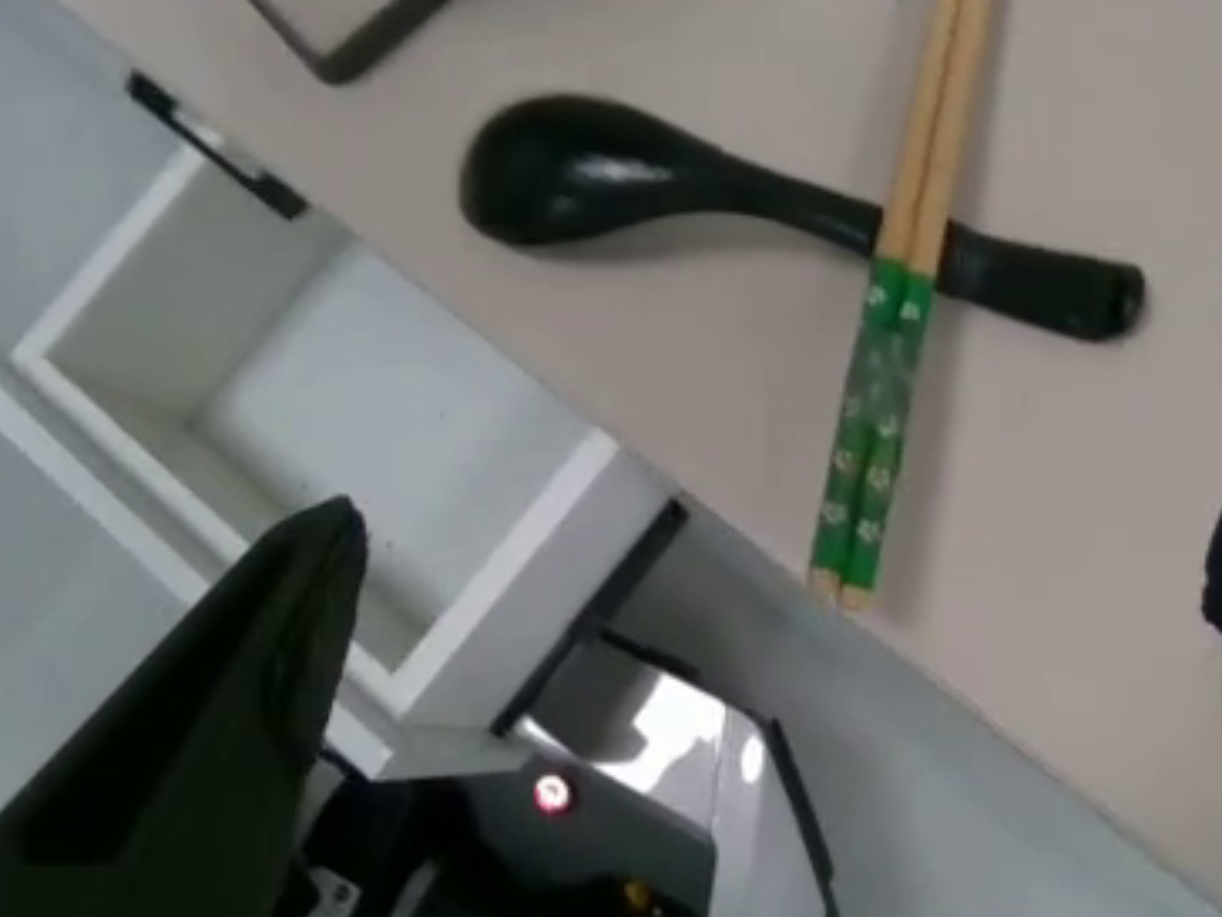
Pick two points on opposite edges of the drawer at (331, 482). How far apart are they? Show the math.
Physical span: about 34.7 cm
Opposite edges: (71, 280), (546, 649)
Span in pixels = sqrt((546 - 71)^2 + (649 - 280)^2) = 601 px
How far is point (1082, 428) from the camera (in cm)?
24.5
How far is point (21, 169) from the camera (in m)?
1.22
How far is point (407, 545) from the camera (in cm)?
71.6
